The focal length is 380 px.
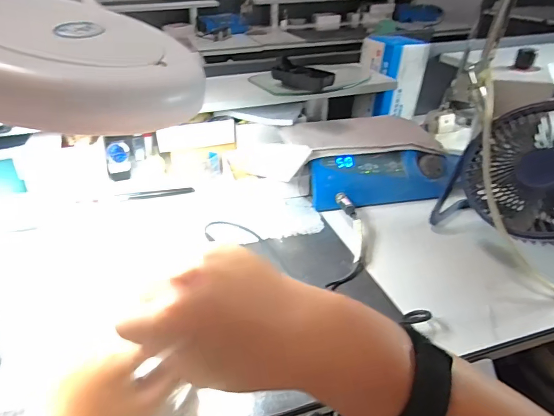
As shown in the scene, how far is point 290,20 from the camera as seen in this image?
7.463 feet

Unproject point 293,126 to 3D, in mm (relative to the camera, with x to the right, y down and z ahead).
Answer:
(28, -141, 666)

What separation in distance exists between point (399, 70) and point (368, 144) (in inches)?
8.86

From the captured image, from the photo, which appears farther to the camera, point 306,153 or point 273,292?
point 306,153

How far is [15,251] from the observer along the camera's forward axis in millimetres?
515

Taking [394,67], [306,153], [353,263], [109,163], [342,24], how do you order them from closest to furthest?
[353,263], [306,153], [109,163], [394,67], [342,24]

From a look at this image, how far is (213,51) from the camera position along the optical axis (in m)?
1.79

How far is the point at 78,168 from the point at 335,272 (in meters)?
0.46

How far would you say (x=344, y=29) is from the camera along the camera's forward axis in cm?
240.5

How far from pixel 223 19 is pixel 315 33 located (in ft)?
1.98

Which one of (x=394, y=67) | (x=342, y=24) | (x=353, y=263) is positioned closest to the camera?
(x=353, y=263)

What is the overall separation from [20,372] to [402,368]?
35.9 centimetres

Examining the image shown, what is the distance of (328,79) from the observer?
62.5 centimetres

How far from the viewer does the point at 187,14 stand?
6.829ft

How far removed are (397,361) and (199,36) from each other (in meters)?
1.98

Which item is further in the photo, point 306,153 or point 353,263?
point 306,153

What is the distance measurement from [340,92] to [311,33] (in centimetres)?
187.5

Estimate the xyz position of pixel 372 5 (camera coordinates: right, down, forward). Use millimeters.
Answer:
(558, -1202, 2310)

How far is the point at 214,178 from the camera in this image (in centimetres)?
65.5

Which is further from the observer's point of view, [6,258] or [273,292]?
[6,258]

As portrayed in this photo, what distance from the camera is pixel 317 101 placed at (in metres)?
0.74

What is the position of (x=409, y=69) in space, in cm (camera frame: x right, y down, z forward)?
(25.6, -27.1, 76.7)

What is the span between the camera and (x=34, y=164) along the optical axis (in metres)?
0.57
